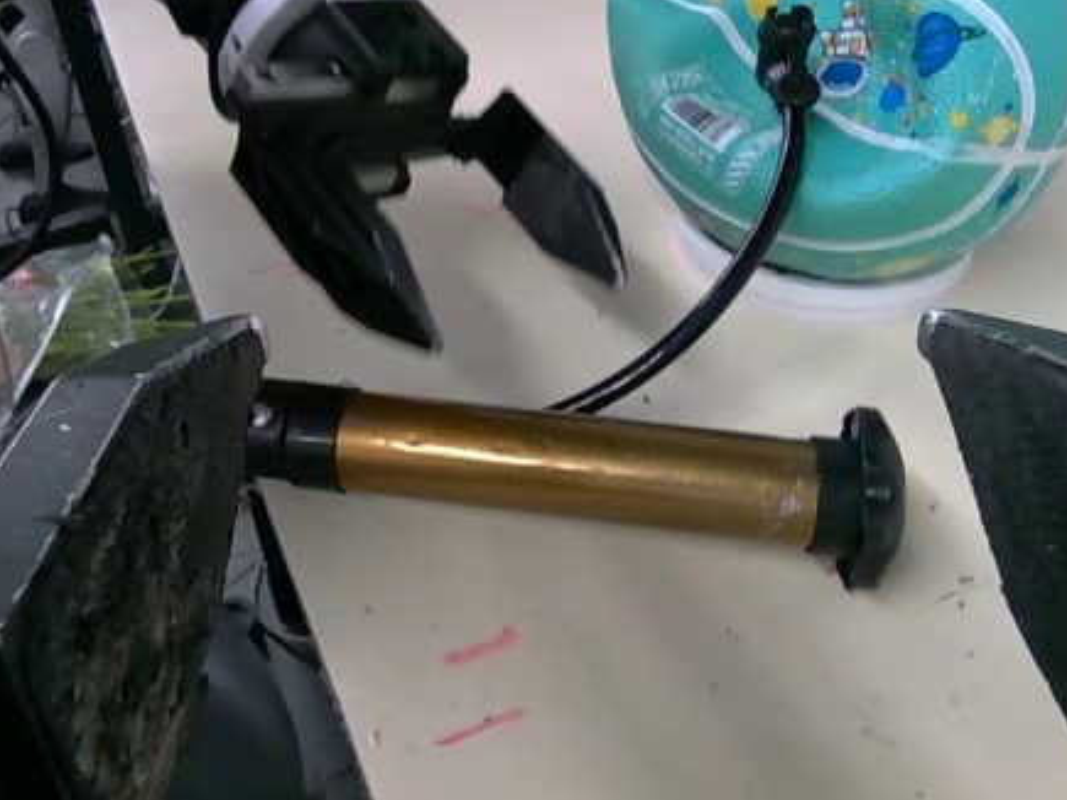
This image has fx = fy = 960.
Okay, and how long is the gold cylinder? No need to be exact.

0.13 m

